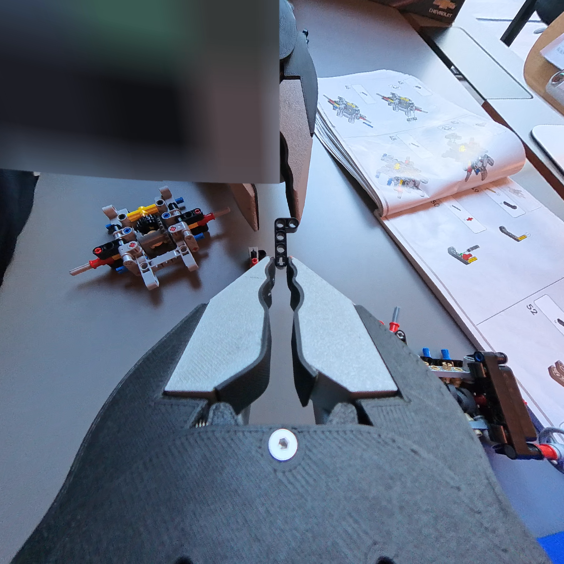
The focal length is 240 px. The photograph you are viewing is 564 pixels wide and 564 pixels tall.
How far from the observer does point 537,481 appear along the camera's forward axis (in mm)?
158

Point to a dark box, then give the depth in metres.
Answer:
[433,12], 0.491 metres

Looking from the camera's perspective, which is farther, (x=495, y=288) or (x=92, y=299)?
(x=495, y=288)

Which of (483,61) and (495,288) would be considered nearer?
(495,288)

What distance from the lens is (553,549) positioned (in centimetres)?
13.2

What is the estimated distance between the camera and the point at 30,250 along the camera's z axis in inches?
8.02

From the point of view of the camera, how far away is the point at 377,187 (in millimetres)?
246

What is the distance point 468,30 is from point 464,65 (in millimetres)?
164

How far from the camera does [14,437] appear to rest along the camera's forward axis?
0.483 feet

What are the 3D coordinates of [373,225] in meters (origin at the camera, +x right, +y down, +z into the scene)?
(0.095, -0.058, 0.245)

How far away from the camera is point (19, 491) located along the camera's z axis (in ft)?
0.448

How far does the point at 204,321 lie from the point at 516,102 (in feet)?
1.906

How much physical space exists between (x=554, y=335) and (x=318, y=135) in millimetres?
312

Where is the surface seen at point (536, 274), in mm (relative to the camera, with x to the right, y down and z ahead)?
(244, -7, 227)

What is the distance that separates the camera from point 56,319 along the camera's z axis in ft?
0.591

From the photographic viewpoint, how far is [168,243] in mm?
209

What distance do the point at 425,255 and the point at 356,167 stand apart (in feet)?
0.398

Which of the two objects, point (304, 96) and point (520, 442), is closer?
point (520, 442)

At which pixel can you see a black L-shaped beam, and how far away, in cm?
(282, 238), 15.2 cm
